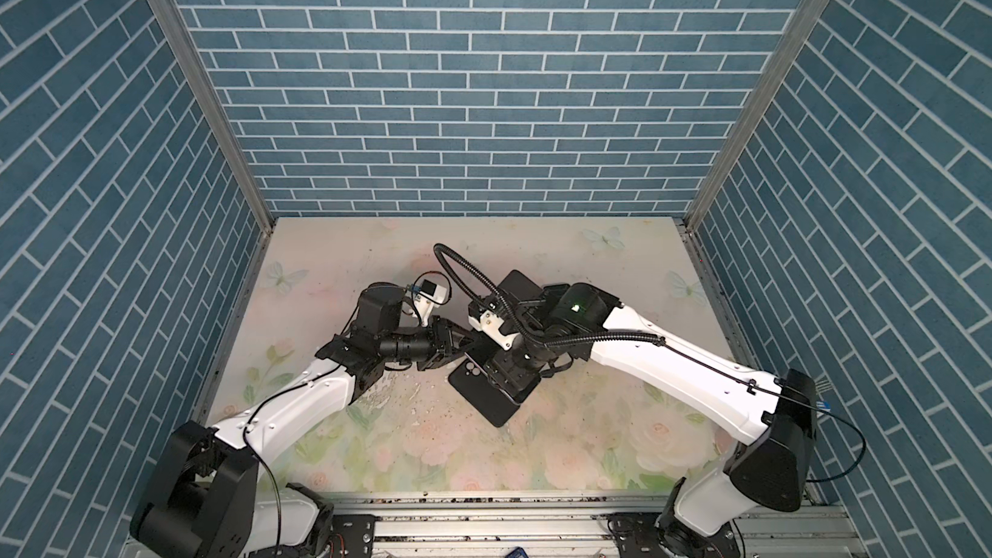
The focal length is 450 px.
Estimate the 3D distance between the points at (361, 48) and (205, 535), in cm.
84.4
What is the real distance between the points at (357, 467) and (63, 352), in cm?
49.1
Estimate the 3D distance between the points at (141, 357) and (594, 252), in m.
1.002
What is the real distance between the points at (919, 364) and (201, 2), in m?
1.337
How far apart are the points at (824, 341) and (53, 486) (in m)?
1.254
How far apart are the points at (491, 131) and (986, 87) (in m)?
0.776
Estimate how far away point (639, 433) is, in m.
0.874
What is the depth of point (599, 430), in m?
0.878
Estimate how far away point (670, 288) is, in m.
1.107
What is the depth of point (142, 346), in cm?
78.5
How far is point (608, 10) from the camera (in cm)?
84.9
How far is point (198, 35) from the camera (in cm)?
88.4
